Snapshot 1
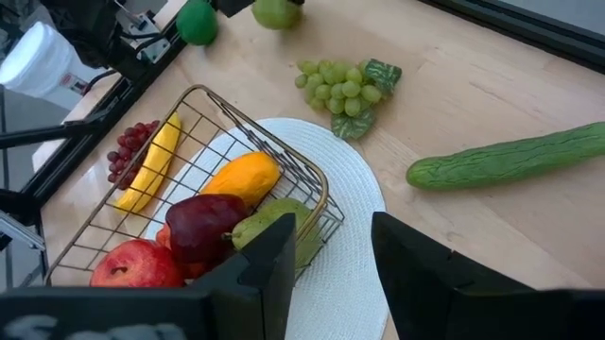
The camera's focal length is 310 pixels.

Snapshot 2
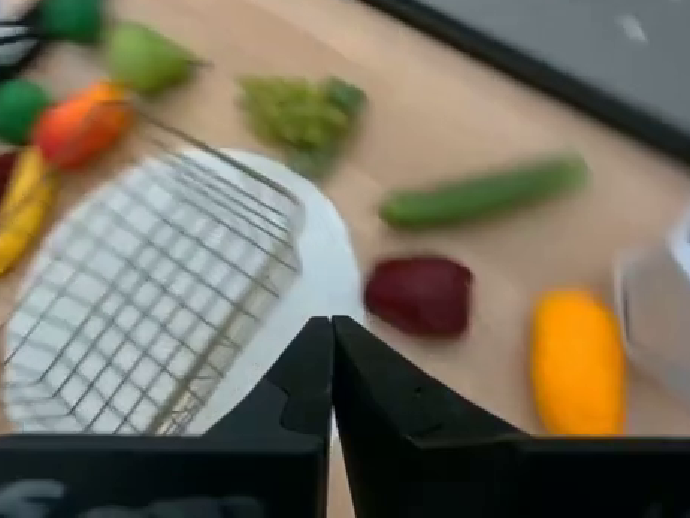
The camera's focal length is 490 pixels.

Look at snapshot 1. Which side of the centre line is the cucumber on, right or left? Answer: right
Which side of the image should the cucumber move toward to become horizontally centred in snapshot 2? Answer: left
